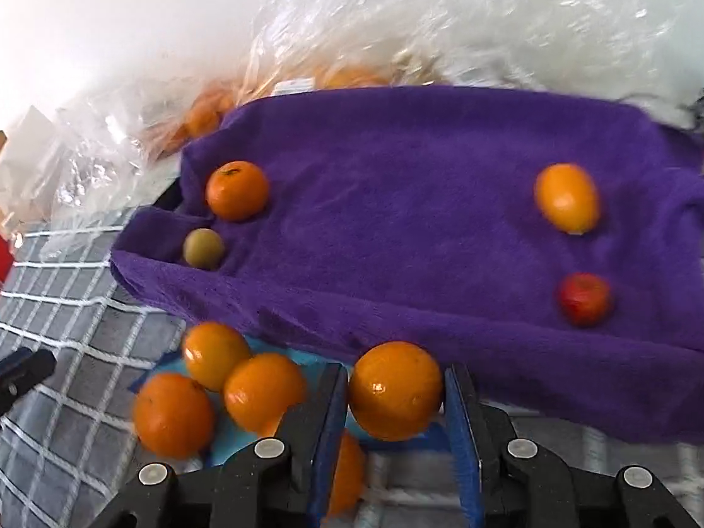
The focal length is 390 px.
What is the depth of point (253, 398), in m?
0.140
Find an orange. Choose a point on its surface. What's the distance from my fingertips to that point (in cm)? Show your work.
Where the fingertips would meet: pixel (399, 382), depth ≈ 12.9 cm
Orange: pixel (396, 390), depth ≈ 10.3 cm
Ahead = object depth - fingertip depth = 10.3 - 12.9 = -2.6 cm
Right of the fingertips ≈ -0.1 cm
Down from the fingertips ≈ -0.5 cm
Total distance = sqrt(ahead^2 + right^2 + down^2) = sqrt((-2.6)^2 + (-0.1)^2 + (-0.5)^2) = 2.6 cm
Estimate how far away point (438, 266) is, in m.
0.194
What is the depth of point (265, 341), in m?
0.181
